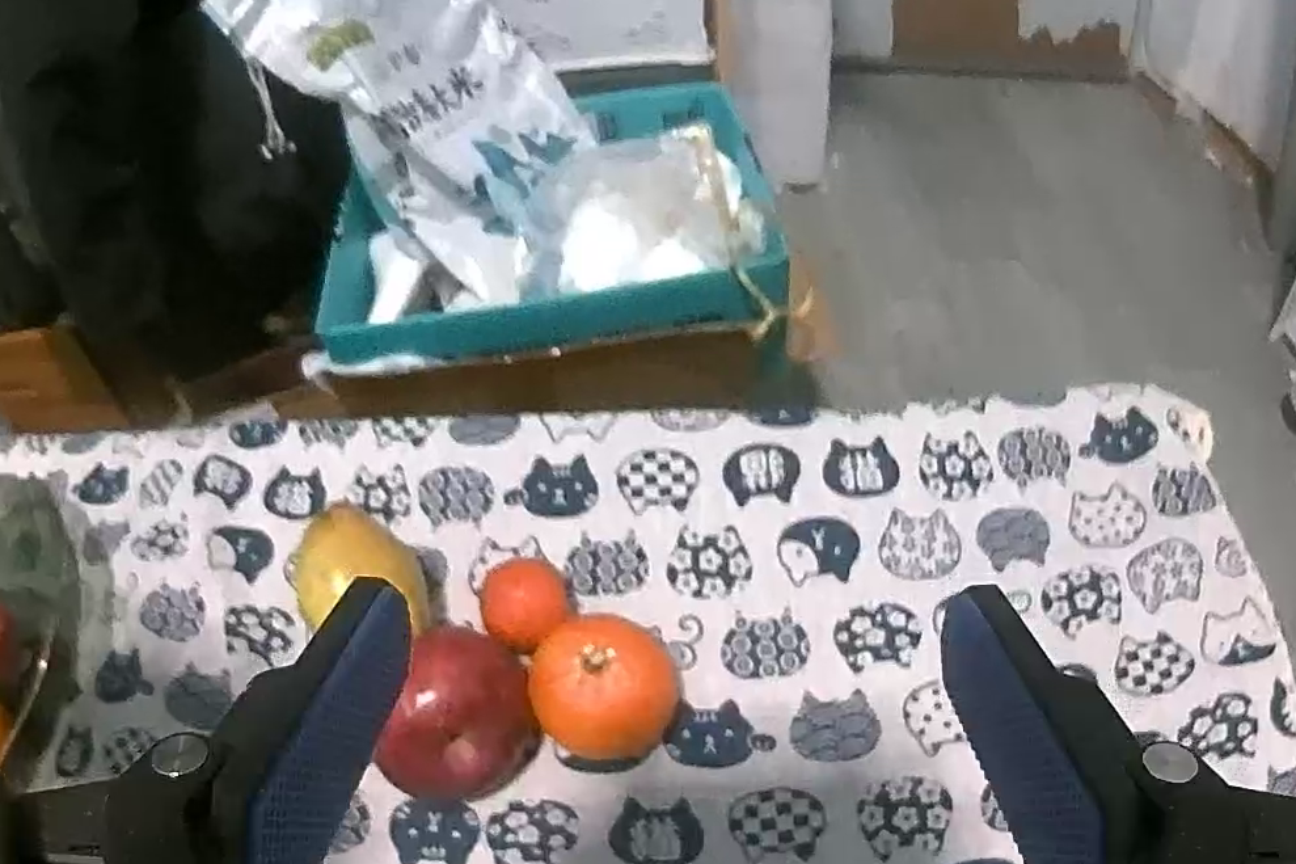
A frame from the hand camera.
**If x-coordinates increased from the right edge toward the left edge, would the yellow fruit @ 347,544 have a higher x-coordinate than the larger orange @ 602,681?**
Yes.

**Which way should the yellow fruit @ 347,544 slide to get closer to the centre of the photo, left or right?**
Right.

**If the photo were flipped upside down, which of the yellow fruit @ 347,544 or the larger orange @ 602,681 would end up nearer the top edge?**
The larger orange.

